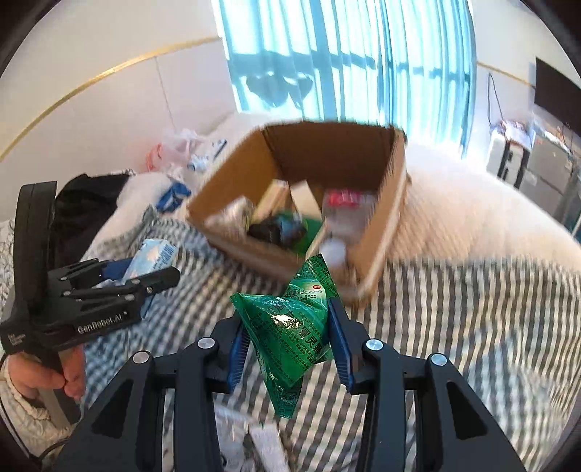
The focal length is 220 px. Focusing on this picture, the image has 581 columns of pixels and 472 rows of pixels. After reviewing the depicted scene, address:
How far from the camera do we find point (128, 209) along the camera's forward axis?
0.420m

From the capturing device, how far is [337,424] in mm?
190

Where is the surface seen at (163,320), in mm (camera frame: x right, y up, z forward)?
(-193, -118, 286)

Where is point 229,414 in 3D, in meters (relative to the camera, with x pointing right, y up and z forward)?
(-0.073, -0.208, 0.204)

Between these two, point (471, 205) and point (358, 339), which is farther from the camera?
point (471, 205)

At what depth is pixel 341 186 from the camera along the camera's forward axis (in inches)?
15.02

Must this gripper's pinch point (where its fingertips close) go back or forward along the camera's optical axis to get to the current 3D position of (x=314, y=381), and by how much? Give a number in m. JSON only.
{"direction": "forward", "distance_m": 0.099}

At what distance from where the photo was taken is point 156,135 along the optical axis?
0.663 m

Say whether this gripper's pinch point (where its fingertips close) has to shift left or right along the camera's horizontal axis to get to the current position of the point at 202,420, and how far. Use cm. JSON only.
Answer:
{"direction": "left", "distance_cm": 2.4}

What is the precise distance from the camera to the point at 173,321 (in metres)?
0.286

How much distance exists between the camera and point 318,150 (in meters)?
0.359

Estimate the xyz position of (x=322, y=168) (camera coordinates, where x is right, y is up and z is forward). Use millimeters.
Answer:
(60, 133, 378)

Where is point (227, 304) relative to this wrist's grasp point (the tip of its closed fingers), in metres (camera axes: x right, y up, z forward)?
(-0.093, -0.054, 0.185)

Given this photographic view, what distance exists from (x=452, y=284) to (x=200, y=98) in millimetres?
1013

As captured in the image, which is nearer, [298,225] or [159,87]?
[298,225]

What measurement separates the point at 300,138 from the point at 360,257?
0.265 meters

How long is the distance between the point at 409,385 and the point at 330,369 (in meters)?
0.204

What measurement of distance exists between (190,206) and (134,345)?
23.7 cm

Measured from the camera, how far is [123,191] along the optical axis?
1.591 ft

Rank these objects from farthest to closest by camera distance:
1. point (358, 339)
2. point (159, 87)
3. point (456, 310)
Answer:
point (159, 87)
point (456, 310)
point (358, 339)

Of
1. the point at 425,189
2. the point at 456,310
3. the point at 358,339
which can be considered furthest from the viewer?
the point at 425,189

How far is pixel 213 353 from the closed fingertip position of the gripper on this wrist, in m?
0.067

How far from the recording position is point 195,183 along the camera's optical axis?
55.7 centimetres

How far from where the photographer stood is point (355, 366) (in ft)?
0.224

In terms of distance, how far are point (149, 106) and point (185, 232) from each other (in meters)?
0.592

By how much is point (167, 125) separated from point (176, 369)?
90.7 centimetres
